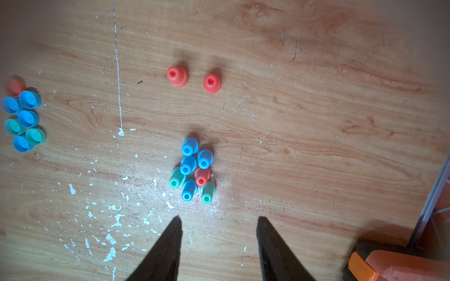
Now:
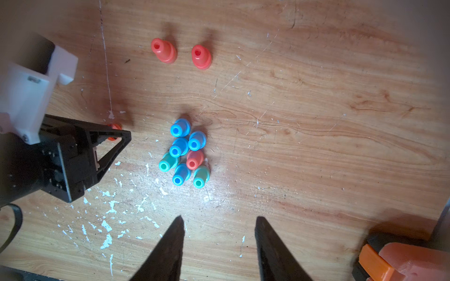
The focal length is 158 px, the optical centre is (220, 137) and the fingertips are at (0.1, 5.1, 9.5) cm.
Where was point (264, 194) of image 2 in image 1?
[265, 207]
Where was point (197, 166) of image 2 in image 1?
[205, 183]
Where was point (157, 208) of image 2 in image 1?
[163, 221]
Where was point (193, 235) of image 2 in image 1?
[197, 247]
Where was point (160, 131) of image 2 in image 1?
[169, 148]
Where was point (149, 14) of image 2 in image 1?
[163, 41]
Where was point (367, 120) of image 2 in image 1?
[355, 142]
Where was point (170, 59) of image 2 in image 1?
[182, 84]
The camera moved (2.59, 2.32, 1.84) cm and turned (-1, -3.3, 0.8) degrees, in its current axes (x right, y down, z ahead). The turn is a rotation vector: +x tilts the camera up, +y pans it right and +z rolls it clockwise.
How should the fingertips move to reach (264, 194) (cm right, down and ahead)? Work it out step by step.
Match in image 1: (265, 207)
Lens distortion: small
With the camera's turn undone = (265, 207) rotated by (1, 3.3, -0.8) degrees = (276, 204)
Parallax in x = 276 - 264 = 12 px
Pixels from centre = 276 - 220 = 56 px
Depth = (focal length * move right - pixels from centre * move ahead) / parallax = (158 * 2.59 - 56 * 1.84) / 12 = (409.22 - 103.04) / 12 = 306.18 / 12 = 25.5 cm
Right of the camera: about 7.1 cm
Down from the camera: about 8.7 cm
Offset = (right, down, depth) - fingertips = (7.1, 8.7, 25.5) - (0.1, 5.1, 9.5) = (7.0, 3.6, 16.0) cm
Between the fingers? no
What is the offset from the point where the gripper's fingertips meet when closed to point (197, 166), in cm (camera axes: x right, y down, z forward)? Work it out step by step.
Match in image 1: (205, 183)
Lens distortion: small
With the camera's turn undone = (205, 183) rotated by (1, 3.3, -0.8) degrees = (215, 180)
Parallax in x = 215 - 197 = 18 px
Pixels from centre = 215 - 220 = -5 px
Depth = (focal length * move right - pixels from centre * move ahead) / parallax = (158 * 2.59 - (-5) * 1.84) / 18 = (409.22 - (-9.2)) / 18 = 418.42 / 18 = 23.2 cm
Right of the camera: about -3.4 cm
Down from the camera: about 4.0 cm
Offset = (right, down, depth) - fingertips = (-3.4, 4.0, 23.2) - (0.1, 5.1, 9.5) = (-3.5, -1.1, 13.7) cm
Between the fingers? no
